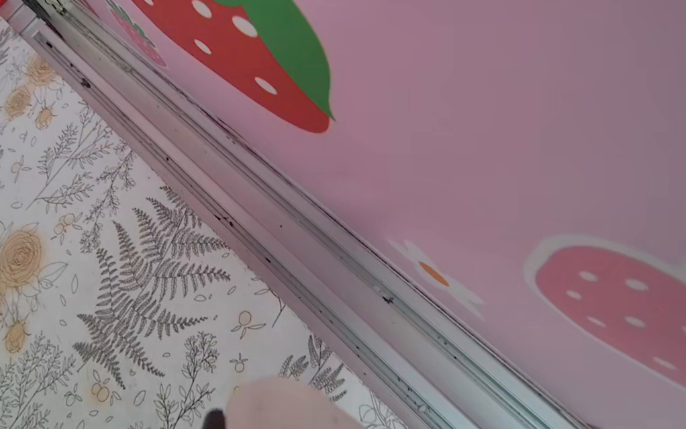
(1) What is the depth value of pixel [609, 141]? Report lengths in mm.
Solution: 93
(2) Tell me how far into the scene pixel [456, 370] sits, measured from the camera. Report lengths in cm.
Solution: 32.0
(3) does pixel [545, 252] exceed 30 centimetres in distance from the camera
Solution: No
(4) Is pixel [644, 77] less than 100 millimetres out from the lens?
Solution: Yes
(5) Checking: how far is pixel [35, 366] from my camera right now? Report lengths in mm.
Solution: 283
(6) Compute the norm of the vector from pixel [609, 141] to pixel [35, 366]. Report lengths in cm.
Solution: 34.2
